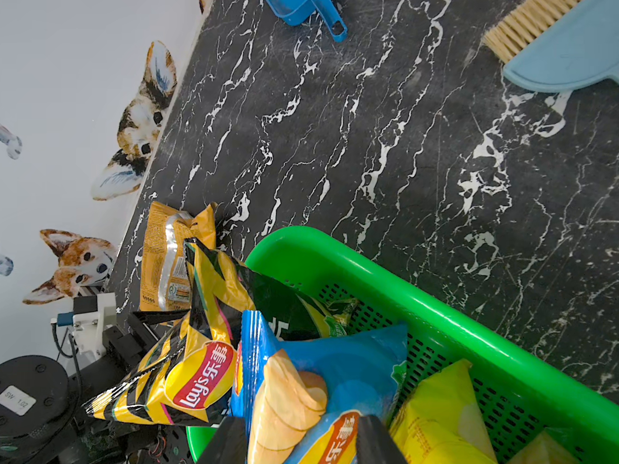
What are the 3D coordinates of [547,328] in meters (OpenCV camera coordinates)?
(0.210, 0.080, 0.277)

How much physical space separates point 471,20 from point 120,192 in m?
0.633

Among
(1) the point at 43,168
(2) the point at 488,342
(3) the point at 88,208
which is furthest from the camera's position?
(3) the point at 88,208

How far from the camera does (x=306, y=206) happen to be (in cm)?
41.0

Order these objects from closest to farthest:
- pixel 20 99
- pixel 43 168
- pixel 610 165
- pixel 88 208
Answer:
1. pixel 610 165
2. pixel 20 99
3. pixel 43 168
4. pixel 88 208

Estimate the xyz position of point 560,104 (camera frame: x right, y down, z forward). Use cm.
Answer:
(22.9, -10.8, 30.0)

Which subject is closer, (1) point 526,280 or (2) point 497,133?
(1) point 526,280

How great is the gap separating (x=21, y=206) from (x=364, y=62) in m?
0.570

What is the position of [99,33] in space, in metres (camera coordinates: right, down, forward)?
(-0.333, -0.292, 0.506)

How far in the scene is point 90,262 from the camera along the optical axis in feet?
2.060

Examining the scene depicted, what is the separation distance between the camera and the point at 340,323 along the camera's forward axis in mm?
330

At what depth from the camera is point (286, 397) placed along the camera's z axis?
0.551 ft

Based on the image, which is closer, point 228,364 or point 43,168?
point 228,364

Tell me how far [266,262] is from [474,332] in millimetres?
196

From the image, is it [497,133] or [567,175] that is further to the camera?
[497,133]

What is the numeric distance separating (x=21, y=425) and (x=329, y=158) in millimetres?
371

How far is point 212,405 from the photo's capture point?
23.3 centimetres

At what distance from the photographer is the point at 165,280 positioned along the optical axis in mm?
465

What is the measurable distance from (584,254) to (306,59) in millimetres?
379

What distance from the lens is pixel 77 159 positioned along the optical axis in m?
0.543

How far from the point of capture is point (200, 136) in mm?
523

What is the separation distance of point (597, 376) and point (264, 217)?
37.5cm

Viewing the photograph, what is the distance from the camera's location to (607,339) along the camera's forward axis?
0.849 feet
